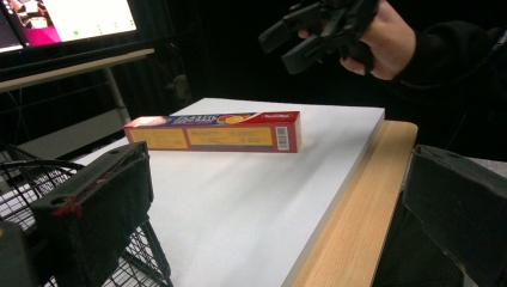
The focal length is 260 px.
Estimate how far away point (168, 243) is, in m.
0.288
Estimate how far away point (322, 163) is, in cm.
38.4
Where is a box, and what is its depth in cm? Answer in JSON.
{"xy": [242, 132], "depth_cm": 43.3}
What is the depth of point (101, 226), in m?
0.064
